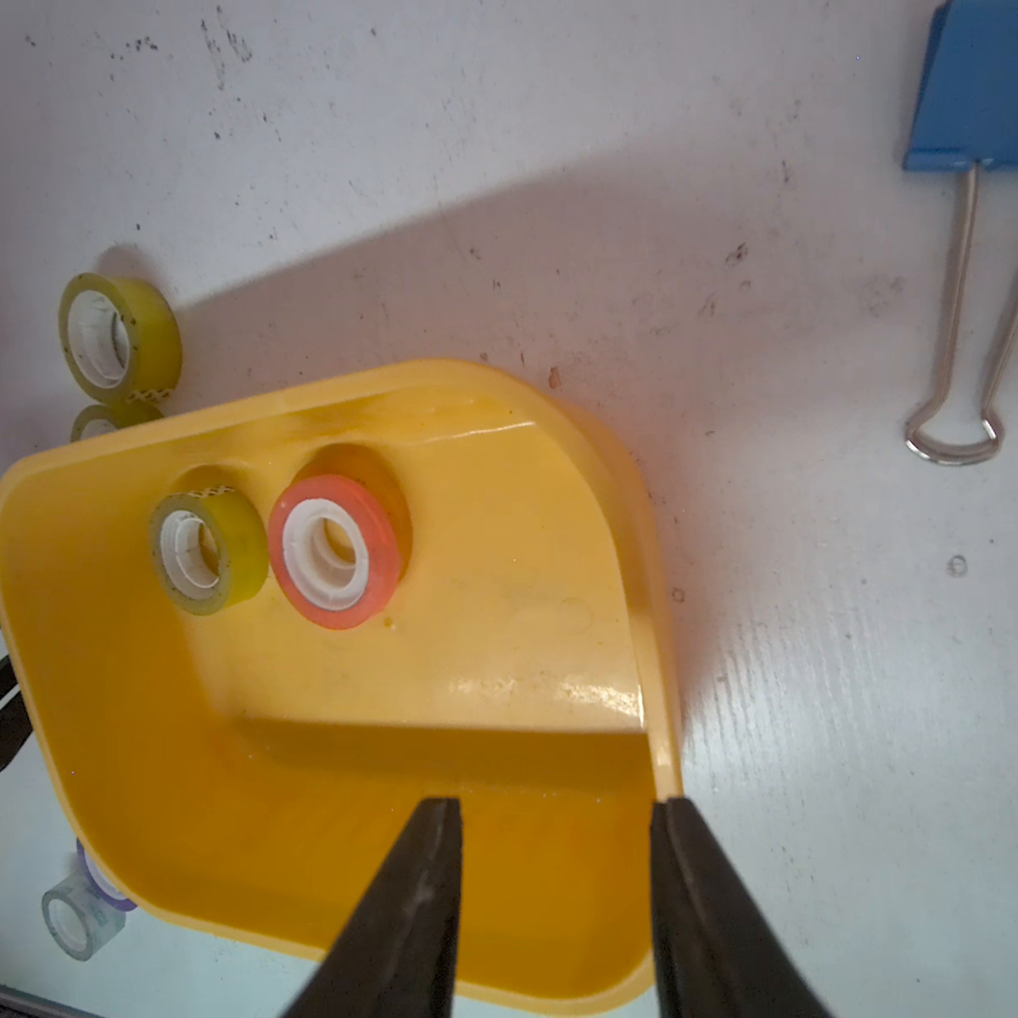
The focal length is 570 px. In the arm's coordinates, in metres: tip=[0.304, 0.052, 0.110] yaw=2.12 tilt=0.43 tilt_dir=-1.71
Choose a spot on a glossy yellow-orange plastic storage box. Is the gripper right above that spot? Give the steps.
Glossy yellow-orange plastic storage box: pixel (251, 740)
Where the gripper would land: (678, 612)
Error right in the image ≈ -0.199 m
Error up in the image ≈ -0.086 m
Image right, in the arm's axes = (cos(yaw), sin(yaw)) = (cos(2.12), sin(2.12)) = (-0.522, 0.853)
Image up, in the arm's axes = (-sin(yaw), cos(yaw)) = (-0.853, -0.522)
Move = error right × image right + error up × image up = -0.199 × (-0.522, 0.853) + (-0.086) × (-0.853, -0.522) = (0.177, -0.125) m
New position = tip + move = (0.304, 0.052) + (0.177, -0.125) = (0.481, -0.073) m
Distance to move = √(0.177² + (-0.125)²) = 0.217 m
Lined up (within 0.02 m)? 0.217 ≥ 0.02, so no
